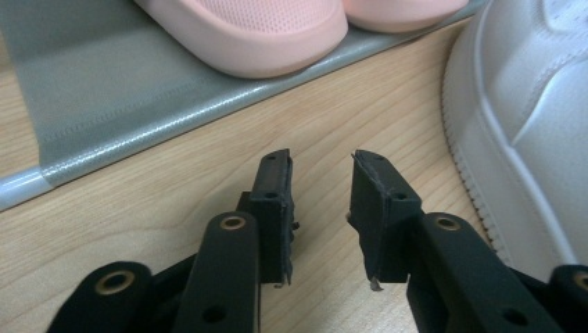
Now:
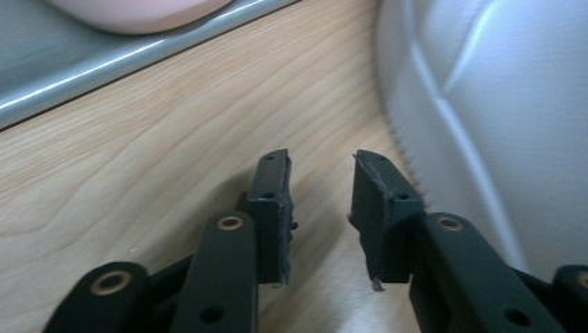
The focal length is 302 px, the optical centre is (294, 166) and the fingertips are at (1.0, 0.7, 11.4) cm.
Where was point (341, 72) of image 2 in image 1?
[414, 116]
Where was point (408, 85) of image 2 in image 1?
[478, 133]
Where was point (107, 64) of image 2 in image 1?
[227, 101]
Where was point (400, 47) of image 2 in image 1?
[470, 99]
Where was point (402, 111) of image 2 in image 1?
[469, 155]
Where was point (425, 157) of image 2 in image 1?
[490, 196]
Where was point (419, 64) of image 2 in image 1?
[489, 116]
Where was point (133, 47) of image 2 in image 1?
[248, 89]
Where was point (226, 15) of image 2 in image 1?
[318, 66]
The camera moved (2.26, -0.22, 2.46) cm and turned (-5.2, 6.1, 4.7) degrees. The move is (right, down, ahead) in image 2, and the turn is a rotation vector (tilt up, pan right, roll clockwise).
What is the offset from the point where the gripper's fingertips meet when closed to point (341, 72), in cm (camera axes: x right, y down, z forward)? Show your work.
Match in image 1: (414, 116)
Lens distortion: small
With the camera's turn undone = (414, 116) rotated by (5.2, -6.1, -4.7) degrees = (375, 81)
Parallax in x = 375 - 341 = 34 px
Pixels from centre = 375 - 294 = 81 px
Depth = (focal length * move right - pixels from centre * move ahead) / parallax = (302 * 2.26 - 81 * 2.46) / 34 = (682.52 - 199.26) / 34 = 483.26 / 34 = 14.2 cm
Right of the camera = (x - centre x) * depth / focal length = (341 - 294) * 14.2 / 302 = 2.2 cm
Down from the camera = (y - centre y) * depth / focal length = (72 - 166) * 14.2 / 302 = -4.4 cm
Offset = (right, down, depth) - fingertips = (2.2, -4.4, 14.2) - (1.0, 0.7, 11.4) = (1.2, -5.1, 2.8) cm
If I closed now, would that point be between the fingertips? no
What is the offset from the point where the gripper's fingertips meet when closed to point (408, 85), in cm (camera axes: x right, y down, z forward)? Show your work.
Match in image 1: (478, 133)
Lens distortion: small
With the camera's turn undone = (478, 133) rotated by (5.2, -6.1, -4.7) degrees = (435, 94)
Parallax in x = 435 - 408 = 27 px
Pixels from centre = 435 - 294 = 141 px
Depth = (focal length * move right - pixels from centre * move ahead) / parallax = (302 * 2.26 - 141 * 2.46) / 27 = (682.52 - 346.86) / 27 = 335.66 / 27 = 12.4 cm
Right of the camera = (x - centre x) * depth / focal length = (408 - 294) * 12.4 / 302 = 4.7 cm
Down from the camera = (y - centre y) * depth / focal length = (85 - 166) * 12.4 / 302 = -3.3 cm
Offset = (right, down, depth) - fingertips = (4.7, -3.3, 12.4) - (1.0, 0.7, 11.4) = (3.7, -4.0, 1.0) cm
If I closed now, would that point be between the fingertips? no
